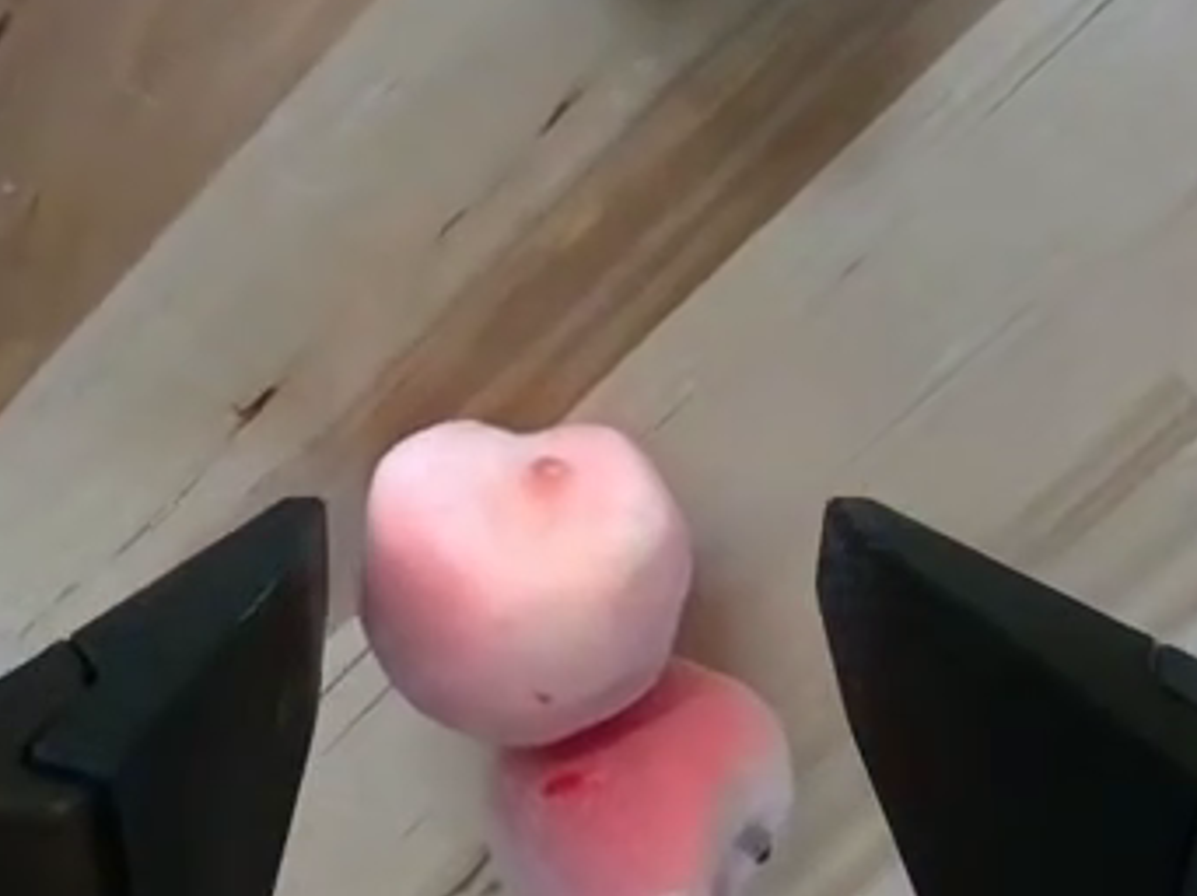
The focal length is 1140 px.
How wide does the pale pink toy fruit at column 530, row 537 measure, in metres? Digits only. 0.030
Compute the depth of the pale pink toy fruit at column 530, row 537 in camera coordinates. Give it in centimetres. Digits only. 10.2
